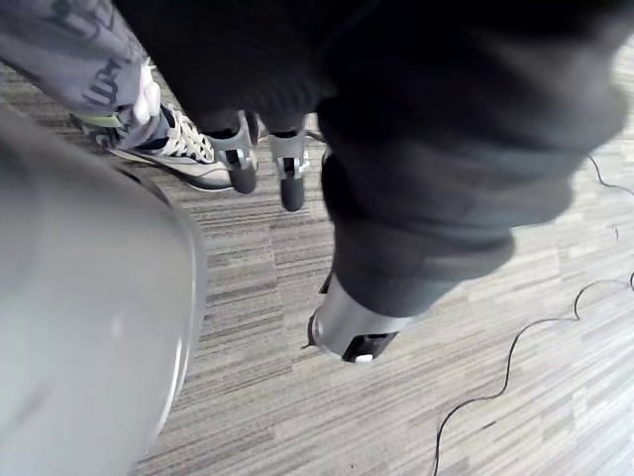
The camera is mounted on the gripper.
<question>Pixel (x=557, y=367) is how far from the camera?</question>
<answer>roughly 40.9 in</answer>
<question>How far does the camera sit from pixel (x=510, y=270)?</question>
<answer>roughly 37.2 in</answer>
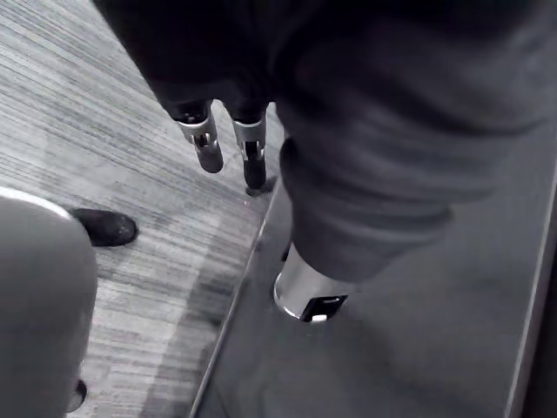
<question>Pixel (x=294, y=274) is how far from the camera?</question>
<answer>roughly 4.6 in</answer>
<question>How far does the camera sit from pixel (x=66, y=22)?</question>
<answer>roughly 18.3 in</answer>
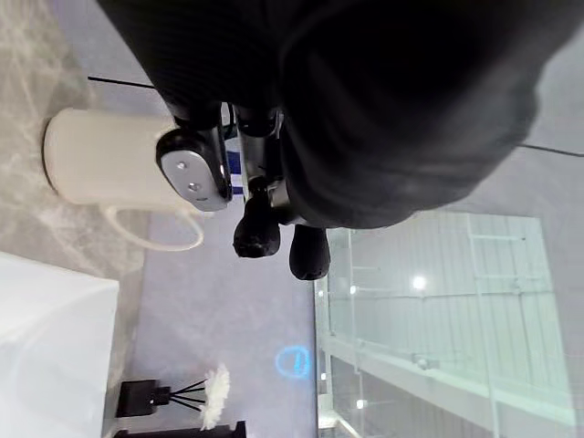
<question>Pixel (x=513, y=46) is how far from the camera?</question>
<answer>roughly 1.6 in</answer>
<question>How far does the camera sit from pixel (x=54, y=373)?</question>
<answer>roughly 10.5 in</answer>
